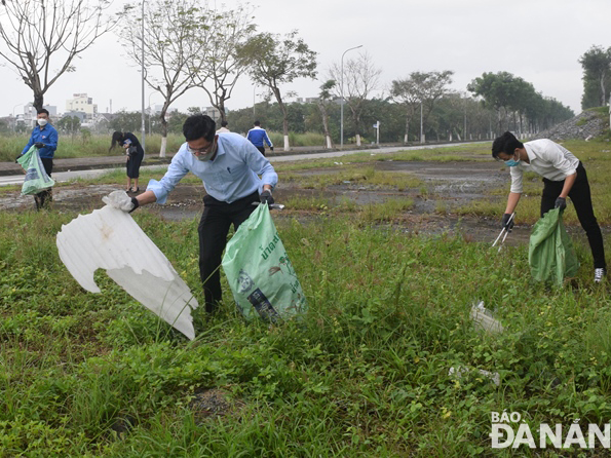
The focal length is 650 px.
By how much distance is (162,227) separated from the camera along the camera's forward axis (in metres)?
7.26

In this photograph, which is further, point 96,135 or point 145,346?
point 96,135

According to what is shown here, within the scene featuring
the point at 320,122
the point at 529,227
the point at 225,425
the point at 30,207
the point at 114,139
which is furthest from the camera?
the point at 320,122

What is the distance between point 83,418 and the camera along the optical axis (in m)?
2.92

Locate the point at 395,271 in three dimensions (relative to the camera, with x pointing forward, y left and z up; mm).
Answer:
(4688, -653, -308)

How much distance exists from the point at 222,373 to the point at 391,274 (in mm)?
1662

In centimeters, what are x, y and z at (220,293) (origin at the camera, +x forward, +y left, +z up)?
(443, 58, -44)

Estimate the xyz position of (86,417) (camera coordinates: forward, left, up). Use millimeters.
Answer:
(2935, 990, -853)

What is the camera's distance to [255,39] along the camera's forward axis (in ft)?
113

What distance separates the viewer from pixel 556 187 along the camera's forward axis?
17.7 ft

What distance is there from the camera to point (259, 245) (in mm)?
3842

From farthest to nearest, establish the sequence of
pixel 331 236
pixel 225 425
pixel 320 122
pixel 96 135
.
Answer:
pixel 320 122 > pixel 96 135 > pixel 331 236 > pixel 225 425

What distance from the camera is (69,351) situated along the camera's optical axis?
3558mm

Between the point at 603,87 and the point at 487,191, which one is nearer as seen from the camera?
the point at 487,191

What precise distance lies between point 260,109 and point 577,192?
6144 centimetres

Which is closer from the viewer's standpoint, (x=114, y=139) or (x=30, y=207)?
(x=30, y=207)

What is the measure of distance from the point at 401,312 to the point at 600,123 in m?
55.4

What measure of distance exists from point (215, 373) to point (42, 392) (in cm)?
82

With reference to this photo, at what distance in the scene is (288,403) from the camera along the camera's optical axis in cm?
306

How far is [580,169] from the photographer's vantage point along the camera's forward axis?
537cm

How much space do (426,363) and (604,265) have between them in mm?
2619

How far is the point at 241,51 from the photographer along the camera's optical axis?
32.7 meters

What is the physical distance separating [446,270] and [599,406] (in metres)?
2.29
